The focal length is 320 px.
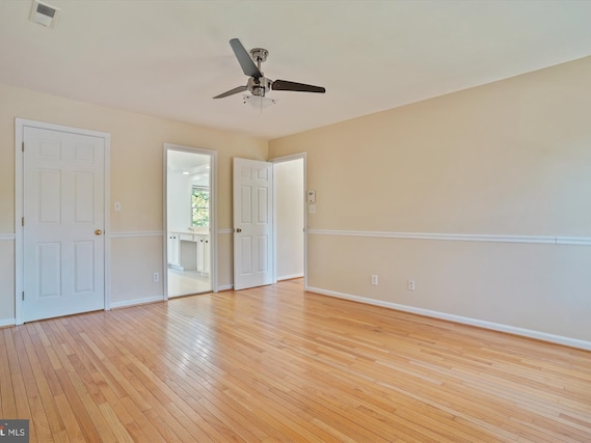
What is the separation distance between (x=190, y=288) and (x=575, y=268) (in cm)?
490

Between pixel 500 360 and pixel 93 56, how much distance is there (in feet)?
13.8

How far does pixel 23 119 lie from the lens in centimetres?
338

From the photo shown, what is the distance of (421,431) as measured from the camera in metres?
1.76

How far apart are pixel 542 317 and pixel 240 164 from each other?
4291mm

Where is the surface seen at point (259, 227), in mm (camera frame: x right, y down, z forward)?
(-628, 107, 5466)

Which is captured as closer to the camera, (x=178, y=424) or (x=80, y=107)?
(x=178, y=424)

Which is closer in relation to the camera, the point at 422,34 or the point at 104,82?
the point at 422,34

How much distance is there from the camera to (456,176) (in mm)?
3545

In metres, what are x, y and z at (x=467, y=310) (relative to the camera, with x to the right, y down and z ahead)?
(1.86, 0.96, 3.49)

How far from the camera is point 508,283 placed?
3.23 m

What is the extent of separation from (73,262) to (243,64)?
3.14m

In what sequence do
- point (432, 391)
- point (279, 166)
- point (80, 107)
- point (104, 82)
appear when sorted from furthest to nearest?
point (279, 166)
point (80, 107)
point (104, 82)
point (432, 391)

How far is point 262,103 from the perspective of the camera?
2.76 m

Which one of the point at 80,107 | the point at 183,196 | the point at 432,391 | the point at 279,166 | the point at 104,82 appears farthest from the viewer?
the point at 183,196

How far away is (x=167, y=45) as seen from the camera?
2507 mm

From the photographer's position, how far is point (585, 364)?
2569 millimetres

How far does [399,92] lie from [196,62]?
7.04ft

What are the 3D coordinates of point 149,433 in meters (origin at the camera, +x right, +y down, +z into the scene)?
(-0.79, 1.14, 1.70)

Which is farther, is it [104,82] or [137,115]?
[137,115]

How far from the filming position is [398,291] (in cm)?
403

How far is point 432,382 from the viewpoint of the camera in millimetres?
2267

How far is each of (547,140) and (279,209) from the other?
4011 millimetres
